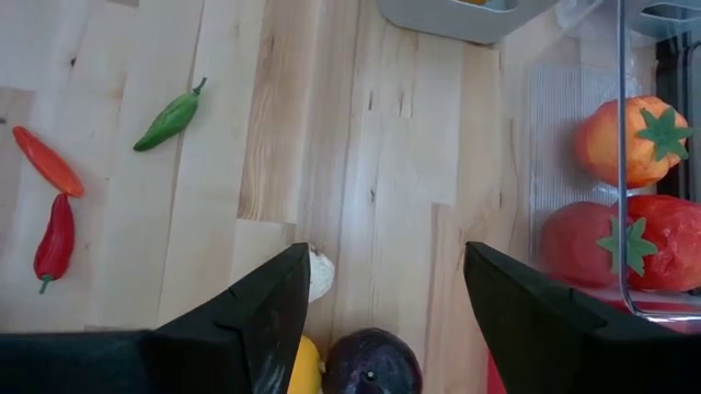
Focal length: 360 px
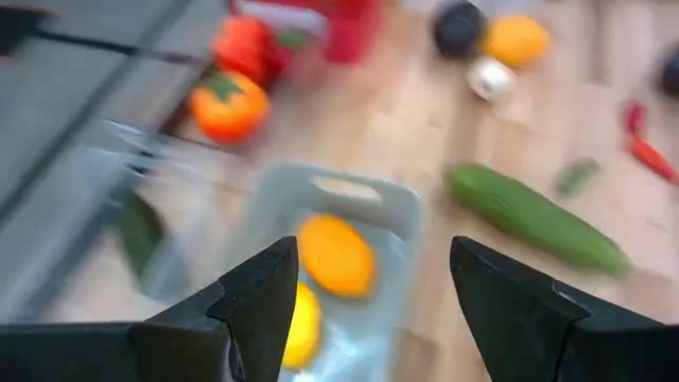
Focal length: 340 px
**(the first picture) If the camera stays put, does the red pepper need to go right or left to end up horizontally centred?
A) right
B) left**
A

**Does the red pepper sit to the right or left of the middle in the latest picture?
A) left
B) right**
B

